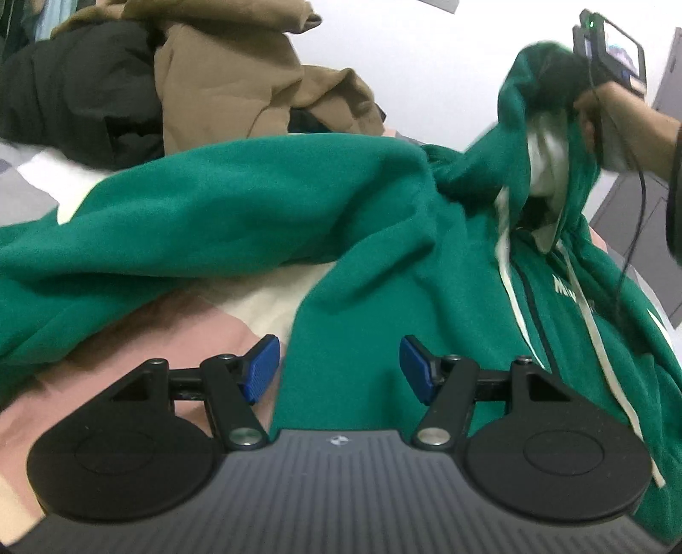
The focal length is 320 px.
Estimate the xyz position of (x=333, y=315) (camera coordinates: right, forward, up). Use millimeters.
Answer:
(-6, 211, -27)

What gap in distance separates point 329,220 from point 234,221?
0.077 metres

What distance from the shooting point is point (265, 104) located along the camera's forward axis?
0.323 metres

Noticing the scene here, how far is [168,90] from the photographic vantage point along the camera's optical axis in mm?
264

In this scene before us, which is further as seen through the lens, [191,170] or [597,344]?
[597,344]

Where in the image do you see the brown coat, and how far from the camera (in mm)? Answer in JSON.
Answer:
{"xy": [238, 76], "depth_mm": 304}

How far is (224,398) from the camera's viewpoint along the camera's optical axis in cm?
7.6

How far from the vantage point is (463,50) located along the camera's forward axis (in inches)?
44.72

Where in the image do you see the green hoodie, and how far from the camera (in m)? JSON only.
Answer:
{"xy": [264, 200], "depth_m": 0.180}

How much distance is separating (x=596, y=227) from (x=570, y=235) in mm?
1475

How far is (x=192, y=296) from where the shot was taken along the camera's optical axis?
198 millimetres

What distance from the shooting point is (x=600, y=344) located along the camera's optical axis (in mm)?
277

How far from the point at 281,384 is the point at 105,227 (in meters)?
0.123

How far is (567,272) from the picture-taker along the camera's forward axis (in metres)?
0.382

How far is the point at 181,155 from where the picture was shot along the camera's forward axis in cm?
16.7

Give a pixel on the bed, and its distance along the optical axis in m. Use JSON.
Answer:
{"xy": [178, 324], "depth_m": 0.180}

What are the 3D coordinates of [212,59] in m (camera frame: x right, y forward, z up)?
(-0.150, 0.283, 0.246)

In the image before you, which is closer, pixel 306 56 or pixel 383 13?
pixel 383 13

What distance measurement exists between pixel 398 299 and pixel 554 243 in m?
0.316

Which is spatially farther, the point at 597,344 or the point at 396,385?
the point at 597,344

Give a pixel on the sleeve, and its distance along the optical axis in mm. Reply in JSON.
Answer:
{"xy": [128, 239], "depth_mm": 130}
